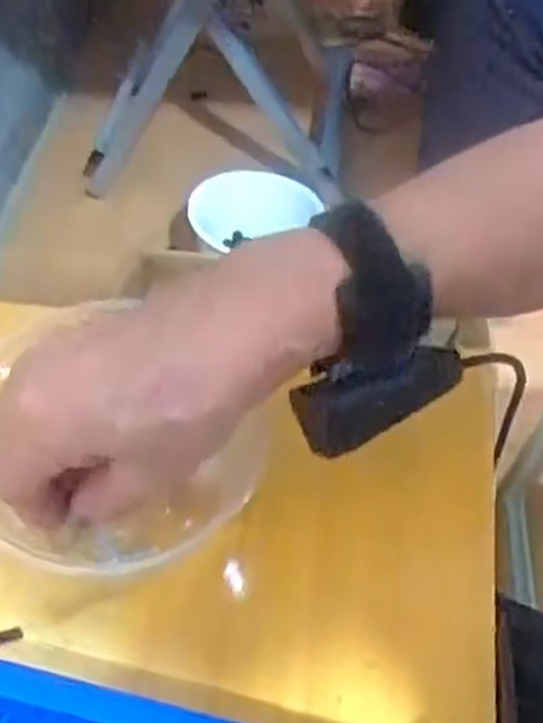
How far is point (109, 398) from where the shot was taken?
326 mm

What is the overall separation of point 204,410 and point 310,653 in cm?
12.3

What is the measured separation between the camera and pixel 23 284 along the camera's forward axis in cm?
120.7

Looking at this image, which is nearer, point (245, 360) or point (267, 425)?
point (245, 360)

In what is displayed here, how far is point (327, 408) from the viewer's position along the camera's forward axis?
36.8 cm

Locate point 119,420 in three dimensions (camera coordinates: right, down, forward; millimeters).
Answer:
(-56, 21, 331)

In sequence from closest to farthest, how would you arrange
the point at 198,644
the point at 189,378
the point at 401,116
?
1. the point at 189,378
2. the point at 198,644
3. the point at 401,116

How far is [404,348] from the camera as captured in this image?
36.2cm

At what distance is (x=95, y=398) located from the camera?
325 millimetres

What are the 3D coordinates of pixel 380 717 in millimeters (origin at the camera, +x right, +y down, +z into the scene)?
(43, 141, 361)

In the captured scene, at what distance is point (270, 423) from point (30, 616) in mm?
134

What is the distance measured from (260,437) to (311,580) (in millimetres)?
67

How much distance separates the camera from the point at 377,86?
147.0 centimetres

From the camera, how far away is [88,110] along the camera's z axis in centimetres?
156.4

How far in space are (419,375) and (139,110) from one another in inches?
50.96

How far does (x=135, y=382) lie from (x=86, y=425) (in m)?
0.024

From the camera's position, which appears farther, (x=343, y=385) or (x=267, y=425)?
(x=267, y=425)

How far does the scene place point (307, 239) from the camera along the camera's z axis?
1.165 ft

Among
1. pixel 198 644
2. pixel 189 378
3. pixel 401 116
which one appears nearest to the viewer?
pixel 189 378

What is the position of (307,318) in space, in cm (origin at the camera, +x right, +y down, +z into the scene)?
(1.3, -1.6, 33.5)

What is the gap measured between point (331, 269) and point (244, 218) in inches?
34.55

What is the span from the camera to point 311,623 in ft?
1.280

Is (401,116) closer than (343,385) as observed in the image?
No
